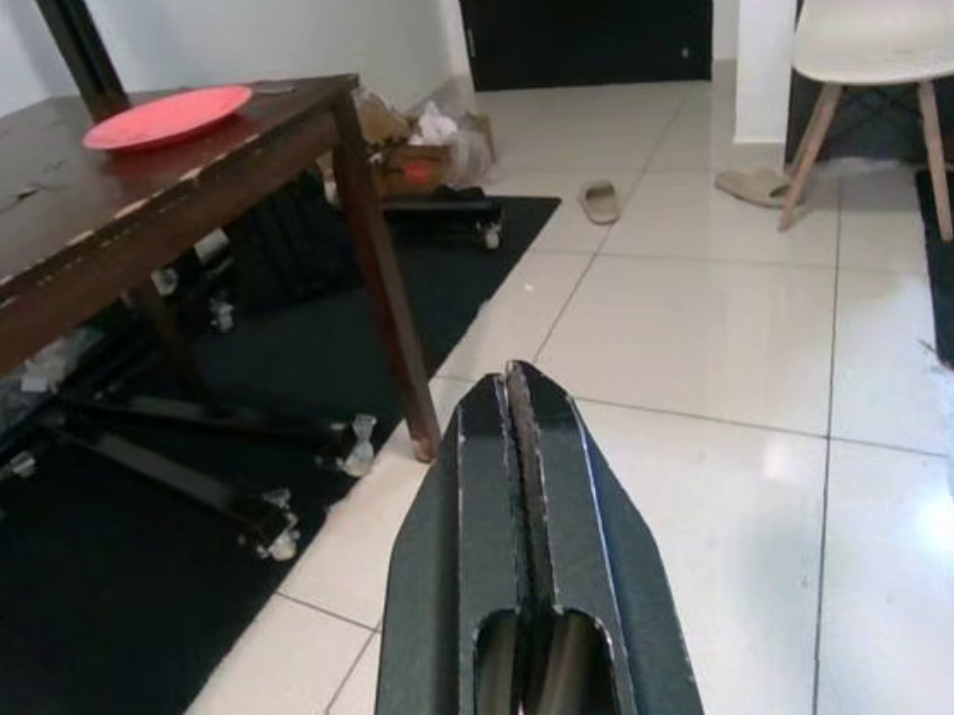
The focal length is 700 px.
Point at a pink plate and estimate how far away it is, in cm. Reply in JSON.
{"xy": [179, 115], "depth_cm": 86.5}
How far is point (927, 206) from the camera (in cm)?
154.6
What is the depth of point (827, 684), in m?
0.771
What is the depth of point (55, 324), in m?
0.570
